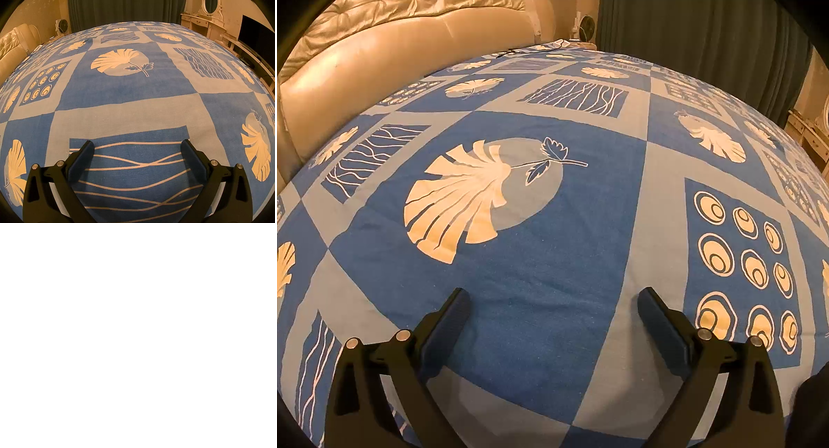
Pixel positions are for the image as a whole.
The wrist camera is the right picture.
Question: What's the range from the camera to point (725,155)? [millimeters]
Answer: 210 mm.

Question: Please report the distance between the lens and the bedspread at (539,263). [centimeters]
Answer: 11.5 cm.

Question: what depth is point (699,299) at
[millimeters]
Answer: 99 mm.

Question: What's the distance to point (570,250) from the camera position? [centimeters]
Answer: 12.1 cm.

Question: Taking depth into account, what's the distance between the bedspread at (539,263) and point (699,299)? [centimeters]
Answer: 9.8 cm.

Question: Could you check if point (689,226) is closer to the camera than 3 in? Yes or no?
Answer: No.

